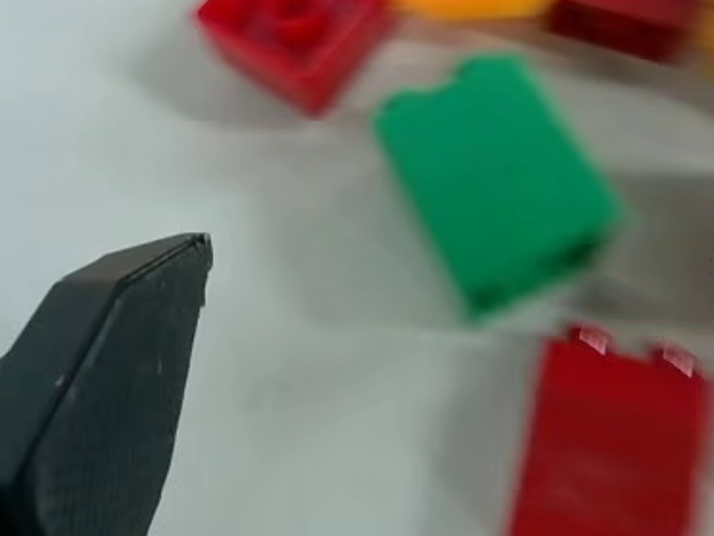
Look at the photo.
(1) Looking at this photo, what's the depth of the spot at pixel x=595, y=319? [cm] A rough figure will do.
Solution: 15 cm.
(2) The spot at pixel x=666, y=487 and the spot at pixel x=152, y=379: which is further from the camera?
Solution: The spot at pixel x=666, y=487.
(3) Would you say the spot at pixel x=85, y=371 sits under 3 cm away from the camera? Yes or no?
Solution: No.
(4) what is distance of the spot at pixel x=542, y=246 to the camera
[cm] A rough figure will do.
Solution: 14 cm.
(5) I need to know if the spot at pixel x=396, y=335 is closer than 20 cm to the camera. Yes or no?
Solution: Yes.
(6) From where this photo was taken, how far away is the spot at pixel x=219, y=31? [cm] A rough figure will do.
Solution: 17 cm.
